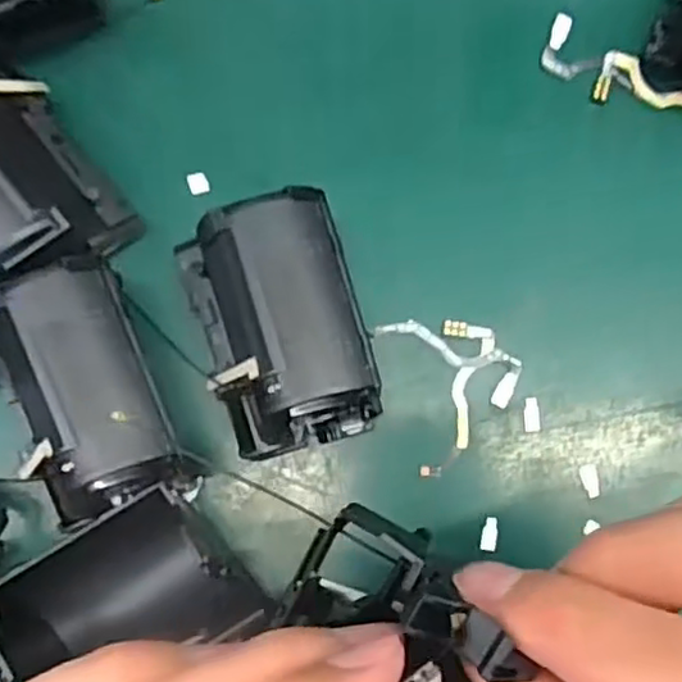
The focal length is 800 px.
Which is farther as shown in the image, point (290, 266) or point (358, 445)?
point (358, 445)

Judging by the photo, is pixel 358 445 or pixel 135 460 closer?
pixel 135 460

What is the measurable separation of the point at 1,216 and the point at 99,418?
61mm

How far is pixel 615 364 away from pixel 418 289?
7.4 cm

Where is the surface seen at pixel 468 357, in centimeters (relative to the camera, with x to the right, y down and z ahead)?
(4.5, 0.6, 27.6)

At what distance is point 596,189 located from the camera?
28.8 centimetres

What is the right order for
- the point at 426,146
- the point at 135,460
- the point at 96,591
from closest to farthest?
the point at 135,460 < the point at 96,591 < the point at 426,146

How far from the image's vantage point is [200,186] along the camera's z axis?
0.949 feet

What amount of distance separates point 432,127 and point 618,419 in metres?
0.119

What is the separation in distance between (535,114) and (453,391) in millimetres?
100

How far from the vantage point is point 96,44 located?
296 mm

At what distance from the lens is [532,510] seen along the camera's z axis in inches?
10.43

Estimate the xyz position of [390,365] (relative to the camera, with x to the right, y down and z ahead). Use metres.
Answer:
(0.018, 0.010, 0.277)

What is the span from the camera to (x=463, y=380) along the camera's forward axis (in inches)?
10.81

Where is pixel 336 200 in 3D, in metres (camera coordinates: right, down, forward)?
(0.001, -0.045, 0.292)

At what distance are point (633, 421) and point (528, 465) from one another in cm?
4.1

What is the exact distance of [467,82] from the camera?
11.59 inches

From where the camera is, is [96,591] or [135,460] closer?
[135,460]

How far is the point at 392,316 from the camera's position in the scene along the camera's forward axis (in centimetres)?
28.2

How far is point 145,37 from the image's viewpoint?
298 mm

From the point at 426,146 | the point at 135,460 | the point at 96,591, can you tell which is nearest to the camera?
the point at 135,460

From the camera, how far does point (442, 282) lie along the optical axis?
0.936 feet

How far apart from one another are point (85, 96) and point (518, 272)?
15.0cm
